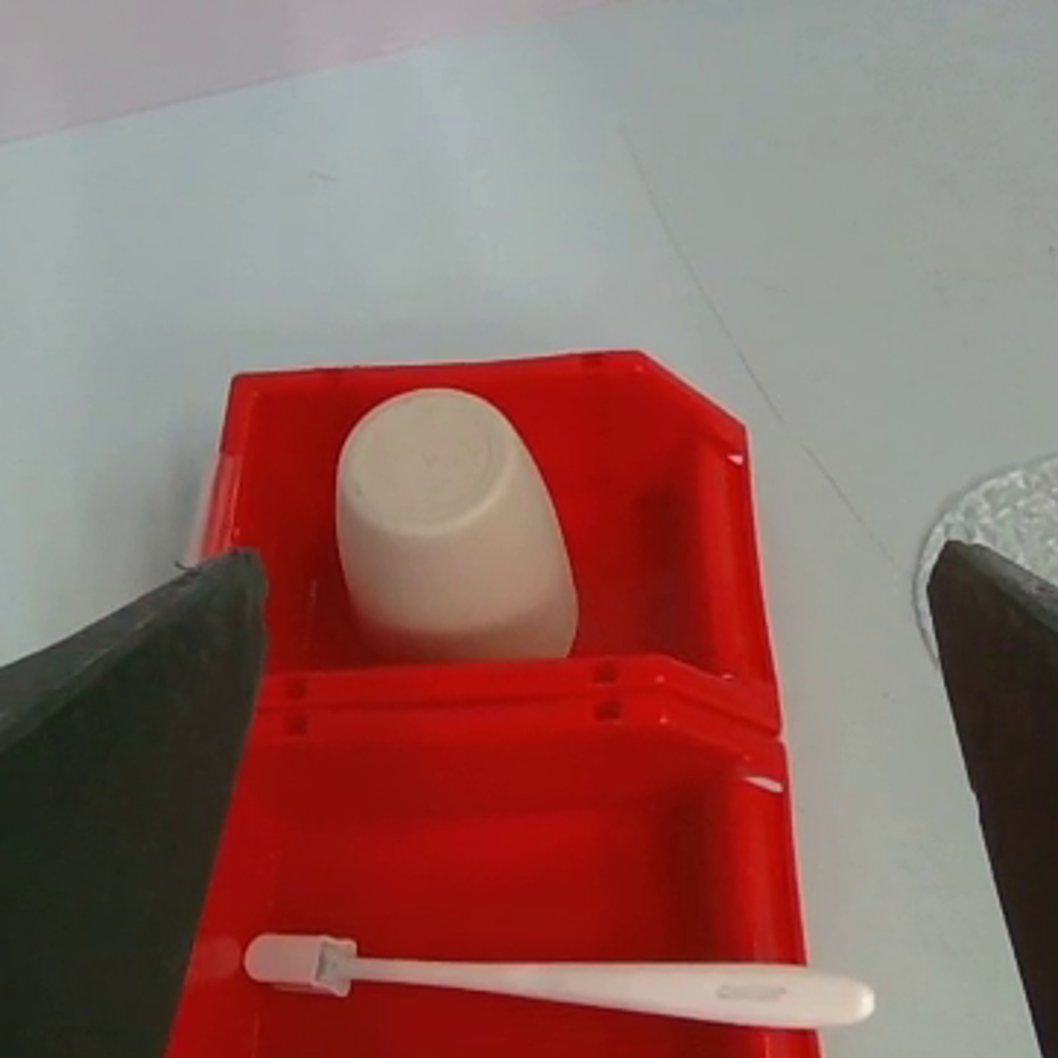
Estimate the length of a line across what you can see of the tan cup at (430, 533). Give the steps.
Physical size ≈ 7.0 cm
Edges: (340, 551), (552, 511)
Size in the image = √((552 − 340)² + (551 − 511)²) = 216 px
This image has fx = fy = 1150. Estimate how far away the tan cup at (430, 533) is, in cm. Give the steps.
Distance = focal length × physical size ÷ size in the image = 1150 × 7.0 ÷ 216 = 37.3 cm
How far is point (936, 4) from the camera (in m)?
0.606
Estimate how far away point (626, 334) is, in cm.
48.7
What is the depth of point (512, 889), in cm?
36.7
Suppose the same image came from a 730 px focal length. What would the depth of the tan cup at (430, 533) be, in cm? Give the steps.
Distance = focal length × physical size ÷ size in the image = 730 × 7.0 ÷ 216 = 23.7 cm
